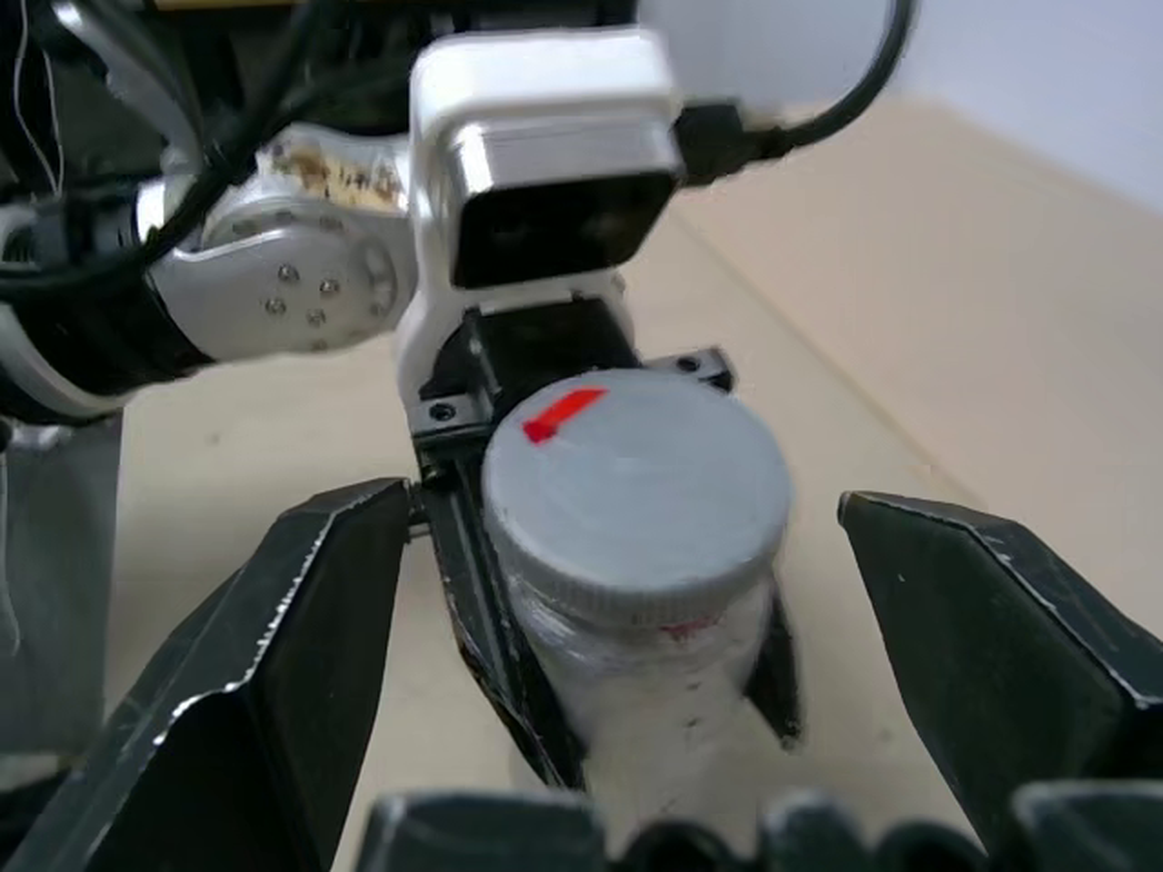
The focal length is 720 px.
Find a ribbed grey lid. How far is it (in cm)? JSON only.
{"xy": [640, 516], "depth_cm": 10.0}
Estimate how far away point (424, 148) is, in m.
0.127
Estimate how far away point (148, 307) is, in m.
0.210
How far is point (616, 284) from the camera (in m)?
0.179
